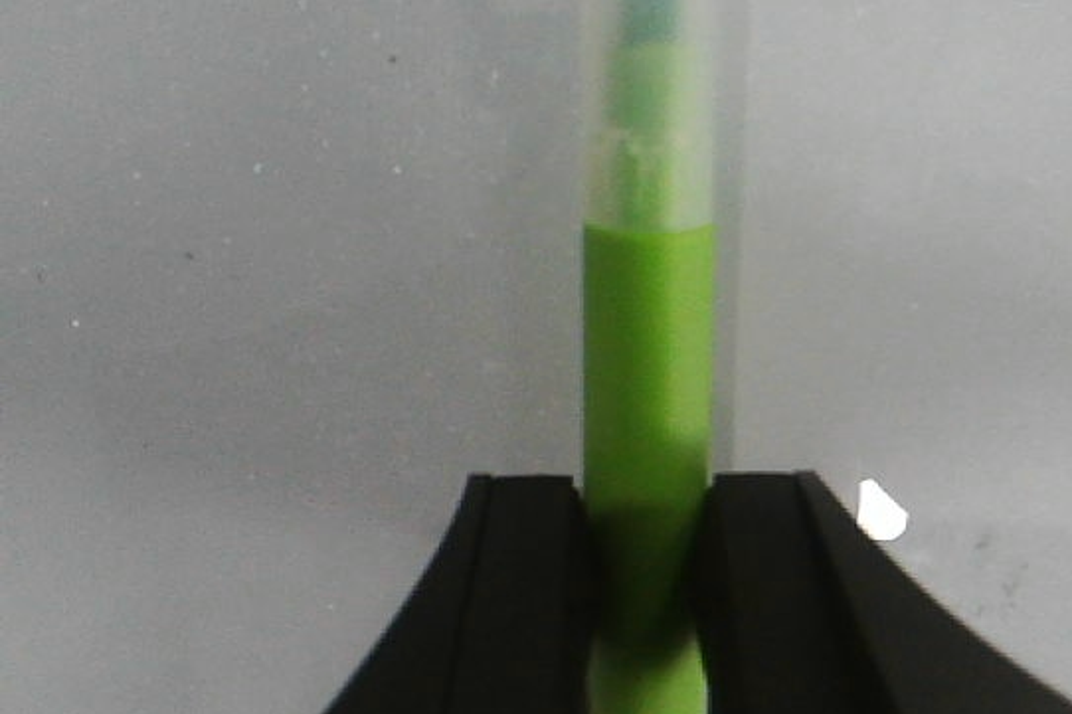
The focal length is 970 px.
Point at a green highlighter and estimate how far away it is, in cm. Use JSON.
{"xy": [647, 222], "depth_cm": 10.6}
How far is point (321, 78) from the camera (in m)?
0.116
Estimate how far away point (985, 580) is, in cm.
13.0
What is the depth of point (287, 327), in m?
0.122
